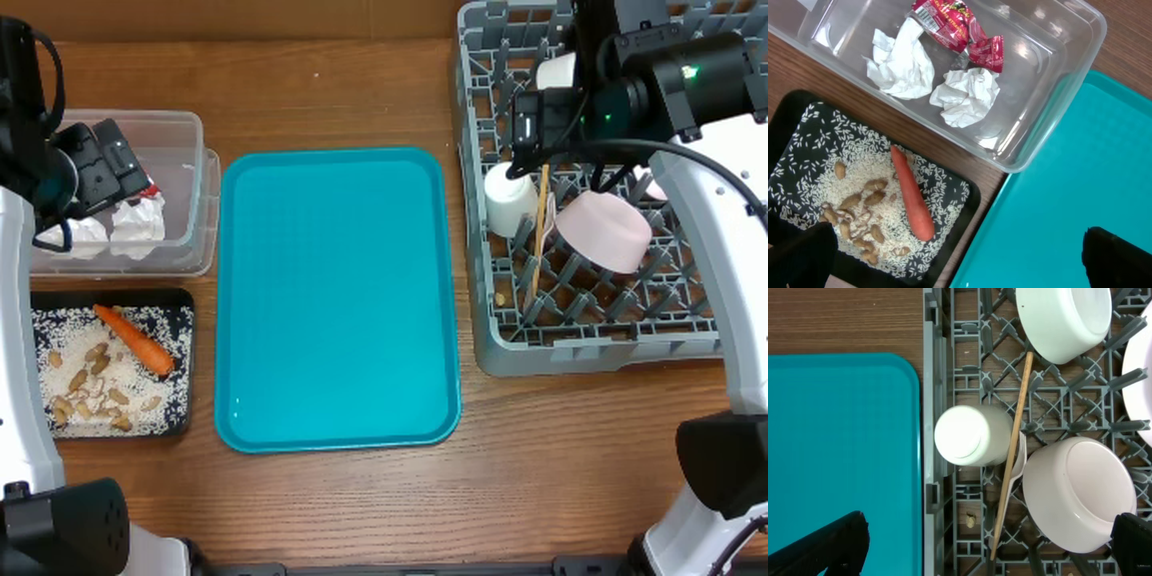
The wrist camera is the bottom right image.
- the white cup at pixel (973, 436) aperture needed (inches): 2.2
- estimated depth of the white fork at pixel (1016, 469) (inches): 11.5
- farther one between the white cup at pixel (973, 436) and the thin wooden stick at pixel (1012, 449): thin wooden stick
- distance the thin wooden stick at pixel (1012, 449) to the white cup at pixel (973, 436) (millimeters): 66
